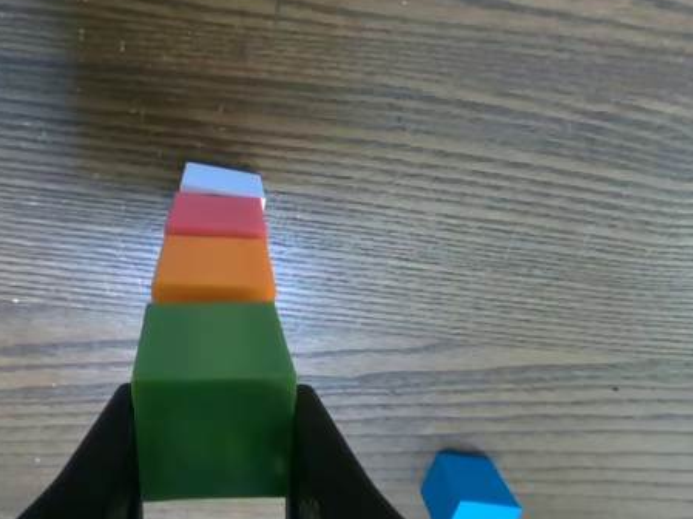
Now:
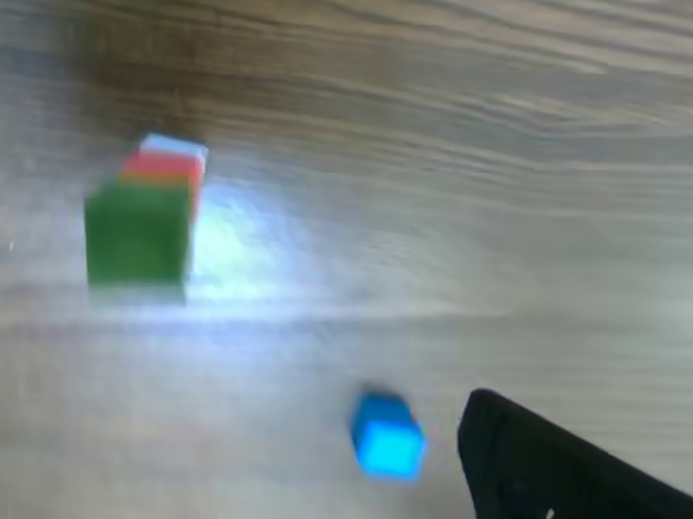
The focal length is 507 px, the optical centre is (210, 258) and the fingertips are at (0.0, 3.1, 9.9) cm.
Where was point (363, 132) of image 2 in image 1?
[458, 151]
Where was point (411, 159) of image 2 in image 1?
[516, 183]
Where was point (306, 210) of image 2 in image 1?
[380, 248]
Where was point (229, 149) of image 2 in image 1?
[286, 175]
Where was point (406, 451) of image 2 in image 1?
[496, 517]
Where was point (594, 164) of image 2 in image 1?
out of view
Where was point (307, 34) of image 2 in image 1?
[393, 27]
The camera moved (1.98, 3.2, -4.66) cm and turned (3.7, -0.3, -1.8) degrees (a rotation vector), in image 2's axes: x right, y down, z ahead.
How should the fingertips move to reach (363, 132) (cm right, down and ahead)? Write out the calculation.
Match in image 1: (458, 151)
Lens distortion: small
With the camera's turn undone = (458, 151) rotated by (-3.7, 0.3, 1.8) degrees = (461, 192)
Disparity in x = 461 - 363 = 98 px
Pixels from centre = 461 - 210 = 251 px
Depth = (focal length * move right - pixels from centre * move ahead) / disparity = (507 * 1.98 - 251 * (-4.66)) / 98 = (1003.86 - (-1169.66)) / 98 = 2173.52 / 98 = 22.2 cm
Right of the camera = (x - centre x) * depth / focal length = (363 - 210) * 22.2 / 507 = 6.7 cm
Down from the camera = (y - centre y) * depth / focal length = (132 - 258) * 22.2 / 507 = -5.5 cm
From the fingertips = (right, down, depth) - fingertips = (6.7, -5.5, 22.2) - (0.0, 3.1, 9.9) = (6.7, -8.6, 12.3) cm
Between the fingers? no
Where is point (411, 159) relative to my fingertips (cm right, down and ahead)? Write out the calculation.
Match in image 1: (516, 183)
Lens distortion: small
With the camera's turn undone = (516, 183) rotated by (-3.7, 0.3, 1.8) degrees = (519, 226)
Disparity in x = 519 - 411 = 108 px
Pixels from centre = 519 - 210 = 309 px
Depth = (focal length * move right - pixels from centre * move ahead) / disparity = (507 * 1.98 - 309 * (-4.66)) / 108 = (1003.86 - (-1439.94)) / 108 = 2443.8 / 108 = 22.6 cm
Right of the camera = (x - centre x) * depth / focal length = (411 - 210) * 22.6 / 507 = 9.0 cm
Down from the camera = (y - centre y) * depth / focal length = (159 - 258) * 22.6 / 507 = -4.4 cm
From the fingertips = (right, down, depth) - fingertips = (9.0, -4.4, 22.6) - (0.0, 3.1, 9.9) = (9.0, -7.5, 12.7) cm
Between the fingers? no
